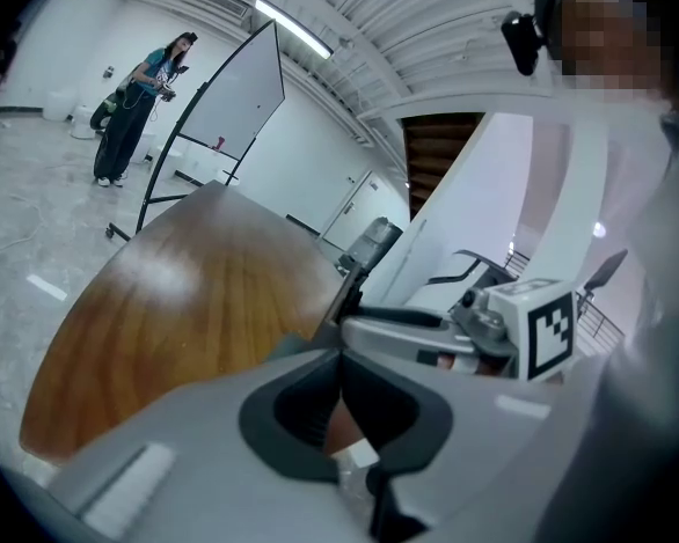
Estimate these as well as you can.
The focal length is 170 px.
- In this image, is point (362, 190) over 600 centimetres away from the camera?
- no
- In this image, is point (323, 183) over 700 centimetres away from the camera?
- no
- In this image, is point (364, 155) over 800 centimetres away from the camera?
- no
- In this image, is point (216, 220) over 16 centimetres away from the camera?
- yes
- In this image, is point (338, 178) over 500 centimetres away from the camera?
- no
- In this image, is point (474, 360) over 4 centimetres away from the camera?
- yes
